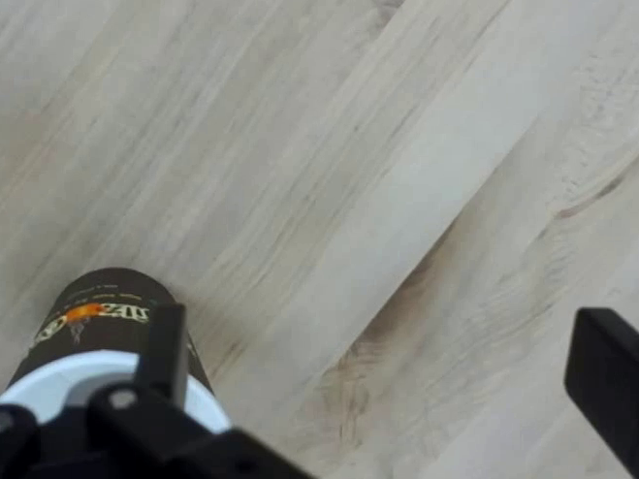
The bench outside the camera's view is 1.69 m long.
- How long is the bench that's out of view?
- The bench is 1.69 m long.
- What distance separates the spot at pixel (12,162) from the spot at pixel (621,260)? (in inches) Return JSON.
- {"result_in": 11.8}
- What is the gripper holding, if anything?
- The gripper isn't holding anything.
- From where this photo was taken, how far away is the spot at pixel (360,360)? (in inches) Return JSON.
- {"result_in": 14.2}
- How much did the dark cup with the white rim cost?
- The photo can't show what the cup cost.
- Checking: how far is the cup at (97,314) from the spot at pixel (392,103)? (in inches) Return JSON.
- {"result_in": 6.3}
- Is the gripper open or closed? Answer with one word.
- Open
